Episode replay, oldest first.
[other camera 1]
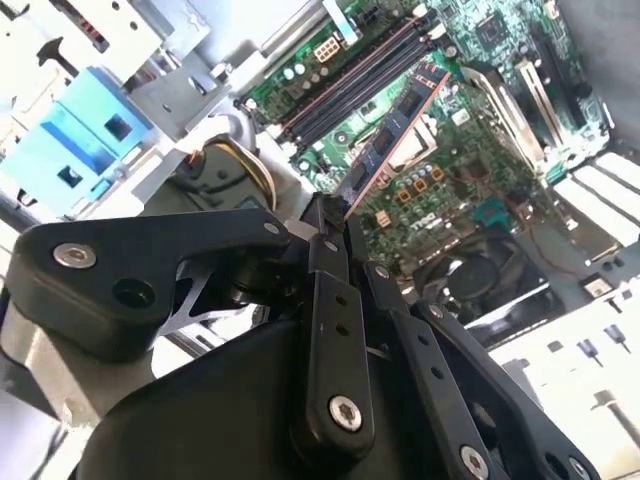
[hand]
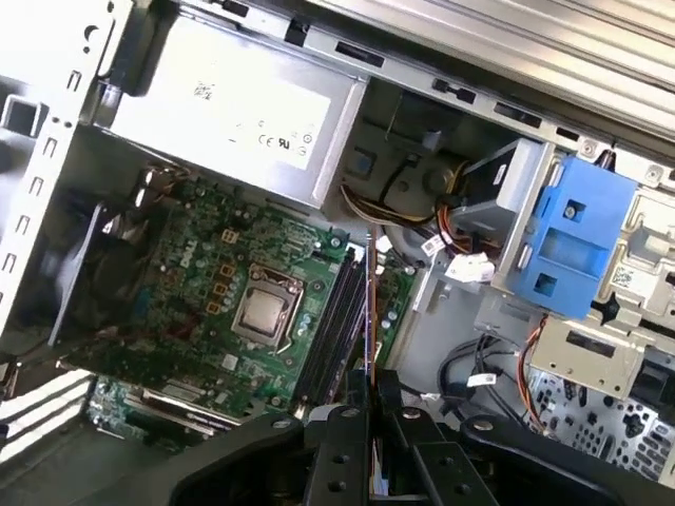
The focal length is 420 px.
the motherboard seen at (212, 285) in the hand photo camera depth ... 38.3 centimeters
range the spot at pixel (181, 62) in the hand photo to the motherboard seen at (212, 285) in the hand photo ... 20.3 centimeters
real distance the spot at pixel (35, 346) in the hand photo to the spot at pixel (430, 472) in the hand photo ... 28.1 centimeters
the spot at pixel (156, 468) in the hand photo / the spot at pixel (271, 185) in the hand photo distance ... 17.4 centimeters
